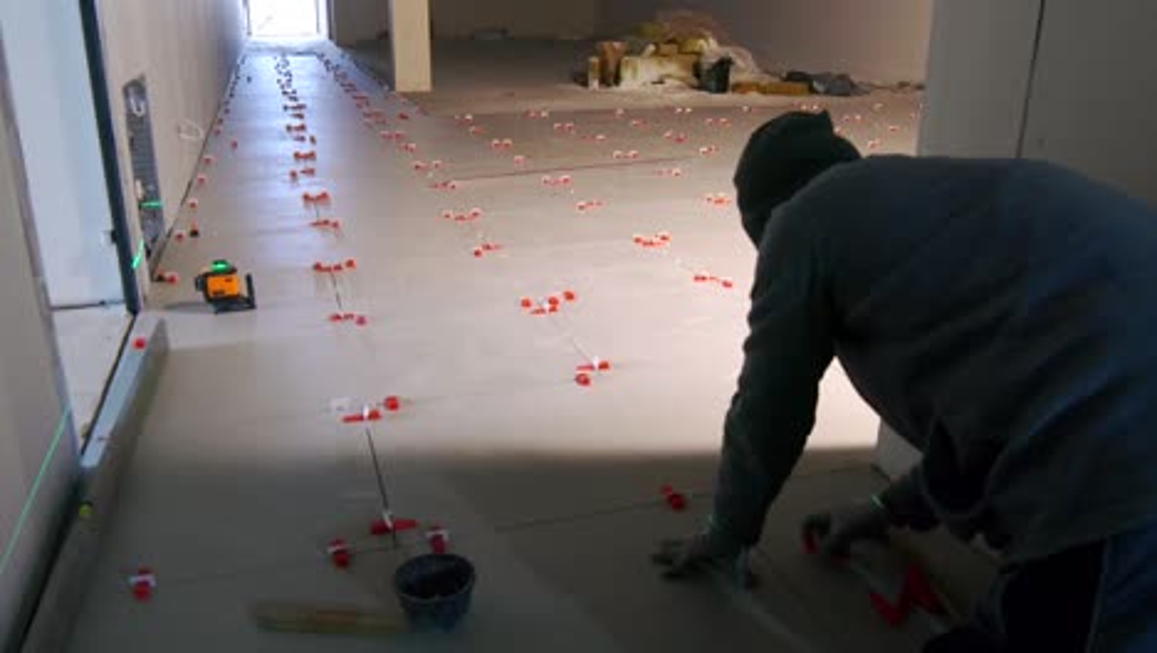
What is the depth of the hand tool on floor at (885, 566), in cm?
222.0
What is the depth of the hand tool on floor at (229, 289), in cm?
389.6
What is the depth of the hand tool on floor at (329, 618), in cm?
207.6
